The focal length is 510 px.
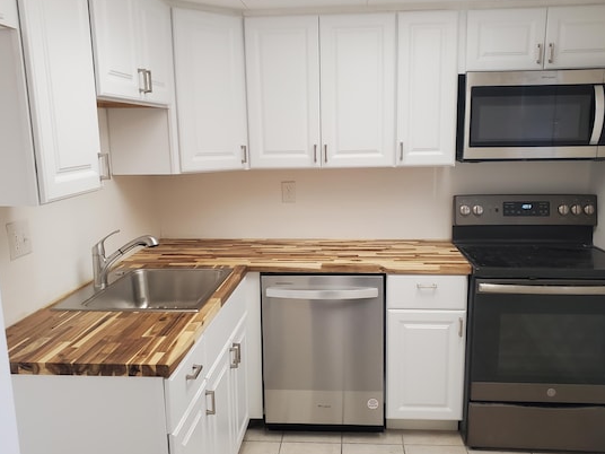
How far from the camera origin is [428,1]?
2384 millimetres

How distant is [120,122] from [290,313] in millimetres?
1174

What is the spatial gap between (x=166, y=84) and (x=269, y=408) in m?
1.61

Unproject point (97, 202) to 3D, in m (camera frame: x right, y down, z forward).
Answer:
(-0.91, -0.11, 2.31)

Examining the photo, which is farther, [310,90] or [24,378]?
[310,90]

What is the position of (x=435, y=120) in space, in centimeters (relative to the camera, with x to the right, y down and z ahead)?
(65, -52, 248)

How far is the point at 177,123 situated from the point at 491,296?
1638mm

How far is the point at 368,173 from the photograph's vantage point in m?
2.88

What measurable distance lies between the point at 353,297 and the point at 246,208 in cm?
95

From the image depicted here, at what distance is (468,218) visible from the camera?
108 inches

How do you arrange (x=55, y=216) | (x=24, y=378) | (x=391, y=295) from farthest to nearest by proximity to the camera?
(x=391, y=295) → (x=55, y=216) → (x=24, y=378)

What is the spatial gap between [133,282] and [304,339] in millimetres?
830

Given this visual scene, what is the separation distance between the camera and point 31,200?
4.39ft

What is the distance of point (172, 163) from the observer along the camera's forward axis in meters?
2.37

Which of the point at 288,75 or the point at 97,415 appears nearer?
the point at 97,415

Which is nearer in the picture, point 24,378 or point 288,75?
point 24,378

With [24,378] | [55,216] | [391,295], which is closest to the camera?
[24,378]

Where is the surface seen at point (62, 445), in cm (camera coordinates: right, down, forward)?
(-67, 61, 143)

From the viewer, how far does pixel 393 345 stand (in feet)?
7.94

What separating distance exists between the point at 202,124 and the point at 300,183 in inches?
27.5

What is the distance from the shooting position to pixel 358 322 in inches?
95.0

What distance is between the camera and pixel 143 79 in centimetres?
203

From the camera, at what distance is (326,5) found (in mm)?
2415
